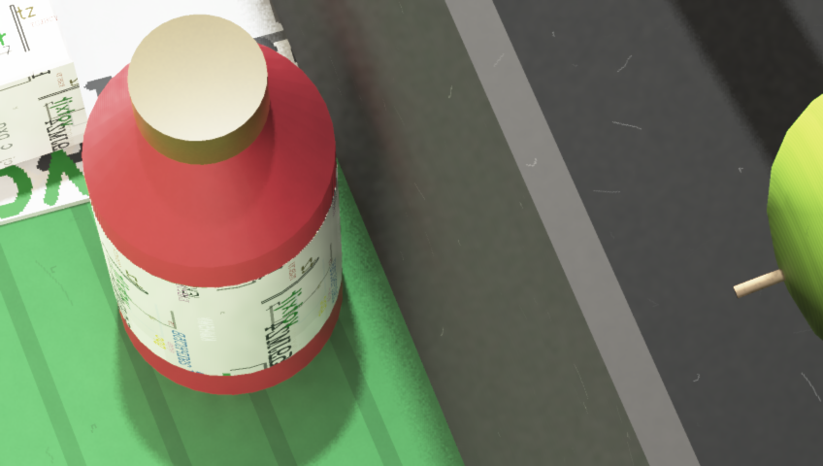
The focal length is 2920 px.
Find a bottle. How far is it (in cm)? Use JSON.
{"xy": [217, 207], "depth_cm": 64.3}
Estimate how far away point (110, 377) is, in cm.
73.7
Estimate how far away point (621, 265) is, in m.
0.743
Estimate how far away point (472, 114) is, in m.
0.543
